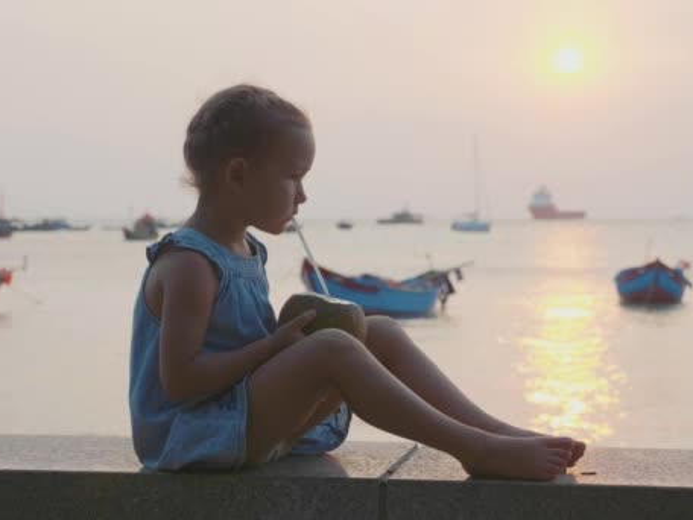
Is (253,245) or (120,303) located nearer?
(253,245)

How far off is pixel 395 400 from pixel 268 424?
28 centimetres

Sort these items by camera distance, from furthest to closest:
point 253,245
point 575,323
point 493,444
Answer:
point 575,323
point 253,245
point 493,444

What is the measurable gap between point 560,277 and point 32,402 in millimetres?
38232

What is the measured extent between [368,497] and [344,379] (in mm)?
245

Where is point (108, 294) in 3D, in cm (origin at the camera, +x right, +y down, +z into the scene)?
(-800, 115, 3636)

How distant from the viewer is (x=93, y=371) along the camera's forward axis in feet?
57.9

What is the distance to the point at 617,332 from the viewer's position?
25472 millimetres

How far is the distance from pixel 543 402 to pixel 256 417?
43.0 feet

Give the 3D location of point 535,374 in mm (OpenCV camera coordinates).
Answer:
(3130, 1898, 17762)

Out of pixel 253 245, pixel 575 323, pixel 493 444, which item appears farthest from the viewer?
pixel 575 323

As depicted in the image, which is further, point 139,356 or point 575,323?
point 575,323

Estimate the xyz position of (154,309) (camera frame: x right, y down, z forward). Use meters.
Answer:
(-0.42, 0.11, 2.34)

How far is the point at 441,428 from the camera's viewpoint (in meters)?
2.22

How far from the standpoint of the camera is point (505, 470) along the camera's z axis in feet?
7.05

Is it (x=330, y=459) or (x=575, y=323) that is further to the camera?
(x=575, y=323)

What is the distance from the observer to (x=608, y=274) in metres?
53.9

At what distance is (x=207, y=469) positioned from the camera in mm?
2271

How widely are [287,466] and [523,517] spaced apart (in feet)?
1.81

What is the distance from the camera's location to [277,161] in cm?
236

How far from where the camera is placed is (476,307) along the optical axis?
108 feet

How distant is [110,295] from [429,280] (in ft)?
40.8

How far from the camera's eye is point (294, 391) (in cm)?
224
